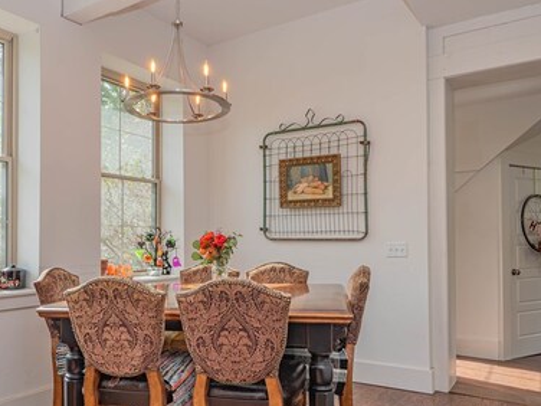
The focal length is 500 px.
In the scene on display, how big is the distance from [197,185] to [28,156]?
1.72 meters

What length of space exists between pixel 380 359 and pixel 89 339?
262 cm

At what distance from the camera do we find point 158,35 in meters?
4.41

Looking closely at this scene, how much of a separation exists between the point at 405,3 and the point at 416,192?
1377mm

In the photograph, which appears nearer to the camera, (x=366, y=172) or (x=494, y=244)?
(x=366, y=172)

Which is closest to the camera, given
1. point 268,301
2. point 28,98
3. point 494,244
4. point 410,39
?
point 268,301

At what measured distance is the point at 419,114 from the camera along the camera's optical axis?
3.93 metres

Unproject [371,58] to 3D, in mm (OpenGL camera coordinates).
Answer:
(808, 1155, -4161)

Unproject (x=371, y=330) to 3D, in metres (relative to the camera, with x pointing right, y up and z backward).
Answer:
(0.81, -1.02, -3.98)

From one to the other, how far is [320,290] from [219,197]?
7.32 feet

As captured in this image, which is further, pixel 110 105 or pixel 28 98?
pixel 110 105

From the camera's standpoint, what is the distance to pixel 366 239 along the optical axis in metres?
4.09

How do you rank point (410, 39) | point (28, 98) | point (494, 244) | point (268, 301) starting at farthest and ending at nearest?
point (494, 244) → point (410, 39) → point (28, 98) → point (268, 301)

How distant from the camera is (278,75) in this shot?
4.61 metres

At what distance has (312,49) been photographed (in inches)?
175

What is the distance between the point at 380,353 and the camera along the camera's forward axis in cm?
394

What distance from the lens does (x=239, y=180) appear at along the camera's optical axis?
187 inches

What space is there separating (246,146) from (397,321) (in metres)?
2.08

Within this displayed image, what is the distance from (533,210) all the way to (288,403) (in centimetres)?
441

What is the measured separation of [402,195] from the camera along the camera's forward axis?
396 centimetres

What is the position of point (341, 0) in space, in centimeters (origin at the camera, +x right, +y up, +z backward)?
(57, 163, -421)

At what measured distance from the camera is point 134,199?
171 inches

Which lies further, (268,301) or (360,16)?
(360,16)
